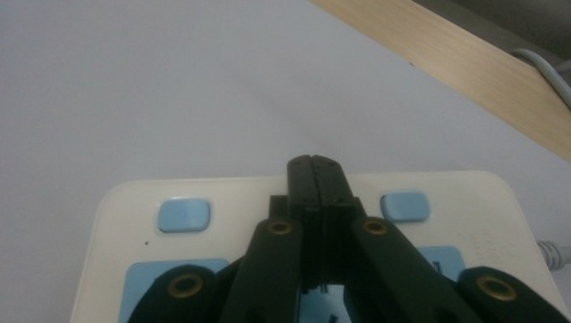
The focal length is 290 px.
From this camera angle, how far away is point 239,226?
0.107 m

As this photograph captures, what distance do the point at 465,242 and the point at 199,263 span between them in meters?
0.098

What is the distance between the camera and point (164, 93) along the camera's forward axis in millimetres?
169

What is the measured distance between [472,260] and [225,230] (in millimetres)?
91

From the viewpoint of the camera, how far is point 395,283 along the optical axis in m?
0.053

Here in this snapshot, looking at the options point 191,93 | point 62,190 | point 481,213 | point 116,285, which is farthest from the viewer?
point 191,93

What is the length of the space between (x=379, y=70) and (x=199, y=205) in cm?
14.5

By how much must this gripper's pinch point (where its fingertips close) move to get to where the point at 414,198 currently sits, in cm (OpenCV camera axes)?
(4.2, 0.8, 0.2)

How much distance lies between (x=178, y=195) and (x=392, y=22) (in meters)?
0.227

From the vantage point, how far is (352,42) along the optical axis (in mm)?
201

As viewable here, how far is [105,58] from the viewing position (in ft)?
0.584

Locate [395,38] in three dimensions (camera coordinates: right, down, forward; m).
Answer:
(0.089, -0.099, 0.235)

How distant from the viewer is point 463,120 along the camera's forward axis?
0.580 feet

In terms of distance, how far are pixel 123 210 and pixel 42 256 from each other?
0.176 feet

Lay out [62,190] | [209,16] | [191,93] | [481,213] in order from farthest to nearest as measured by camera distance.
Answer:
1. [209,16]
2. [191,93]
3. [62,190]
4. [481,213]

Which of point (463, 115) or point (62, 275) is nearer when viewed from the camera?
point (62, 275)

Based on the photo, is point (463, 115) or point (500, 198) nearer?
point (500, 198)

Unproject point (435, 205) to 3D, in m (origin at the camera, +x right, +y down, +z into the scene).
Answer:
(0.060, 0.018, 0.116)

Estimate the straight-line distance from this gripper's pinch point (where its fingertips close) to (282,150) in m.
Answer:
0.048

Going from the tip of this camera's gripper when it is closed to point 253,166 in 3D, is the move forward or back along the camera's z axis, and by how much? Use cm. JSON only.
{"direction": "forward", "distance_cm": 4.0}

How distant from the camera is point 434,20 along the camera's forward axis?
0.251 m

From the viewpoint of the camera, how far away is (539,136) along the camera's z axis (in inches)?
7.90

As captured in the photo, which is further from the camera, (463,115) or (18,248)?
(463,115)

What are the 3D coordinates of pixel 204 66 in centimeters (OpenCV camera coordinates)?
(-5.0, -5.9, 18.1)

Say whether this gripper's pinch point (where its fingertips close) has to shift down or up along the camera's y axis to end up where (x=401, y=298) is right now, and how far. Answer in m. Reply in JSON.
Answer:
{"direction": "down", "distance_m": 0.017}

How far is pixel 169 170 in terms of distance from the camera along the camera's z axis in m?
0.148

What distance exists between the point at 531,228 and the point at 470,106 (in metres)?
0.077
